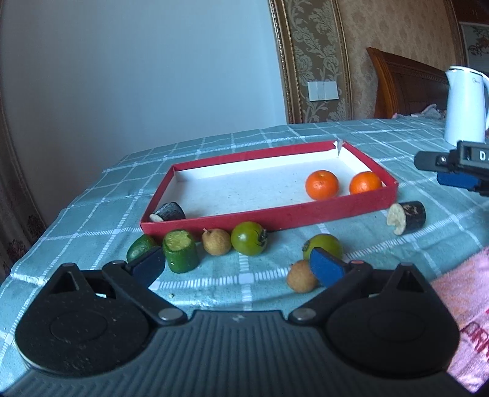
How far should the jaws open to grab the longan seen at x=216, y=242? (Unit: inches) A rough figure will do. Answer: 1 in
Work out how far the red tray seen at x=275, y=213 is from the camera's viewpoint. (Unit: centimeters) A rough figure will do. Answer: 23 cm
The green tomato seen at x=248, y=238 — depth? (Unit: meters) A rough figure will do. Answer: 0.21 m
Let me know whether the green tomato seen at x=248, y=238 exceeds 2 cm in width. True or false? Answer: true
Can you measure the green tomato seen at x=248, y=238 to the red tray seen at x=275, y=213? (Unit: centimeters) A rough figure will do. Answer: 4 cm
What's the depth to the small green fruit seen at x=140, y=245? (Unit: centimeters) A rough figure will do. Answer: 22 cm
